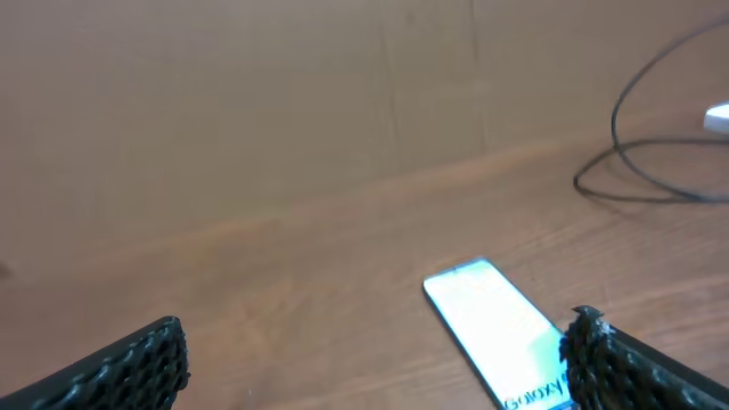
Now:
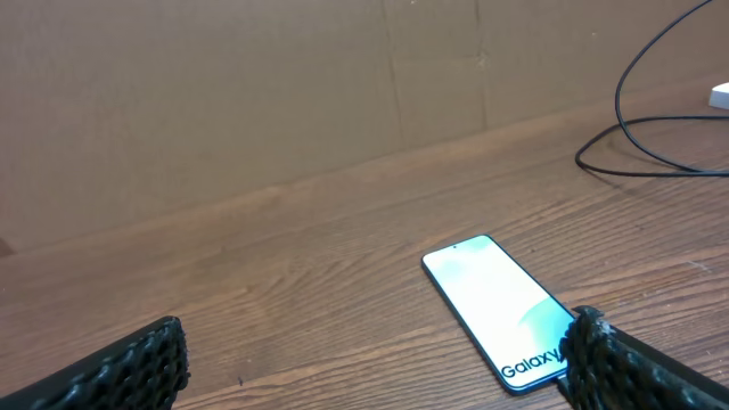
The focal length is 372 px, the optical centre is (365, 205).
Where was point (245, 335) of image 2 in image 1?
[245, 364]
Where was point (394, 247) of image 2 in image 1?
[395, 273]
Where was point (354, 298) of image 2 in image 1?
[356, 326]
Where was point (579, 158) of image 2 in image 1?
[577, 182]
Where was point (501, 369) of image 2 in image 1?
[504, 401]
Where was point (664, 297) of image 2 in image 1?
[666, 327]
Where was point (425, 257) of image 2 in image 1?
[426, 282]
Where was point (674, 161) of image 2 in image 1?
[671, 185]
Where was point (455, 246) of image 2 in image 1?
[455, 271]
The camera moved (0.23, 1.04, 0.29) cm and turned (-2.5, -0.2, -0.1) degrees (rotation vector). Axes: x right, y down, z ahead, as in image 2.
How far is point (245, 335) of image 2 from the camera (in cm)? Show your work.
Same point in image 1: (245, 364)
Lens distortion: small
With the camera's turn undone = (245, 364) rotated by (2.5, 0.2, 0.1) degrees = (248, 345)
Shift in y = 345 - 335 = 10 px
Pixels from centre = 345 - 205 = 140 px
Depth = (focal length · move down - pixels from centre · move ahead) / shift = (372 · 1.04 - 140 · 0.29) / 10 = (386.88 - 40.6) / 10 = 346.28 / 10 = 34.6 cm
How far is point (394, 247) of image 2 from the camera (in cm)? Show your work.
Same point in image 1: (395, 273)
Lens distortion: small
With the camera's turn undone = (395, 273) rotated by (2.5, 0.2, 0.1) degrees = (396, 256)
Shift in y = 256 - 247 = 9 px, too small to triangulate
Estimated depth ≈ 40.6 cm
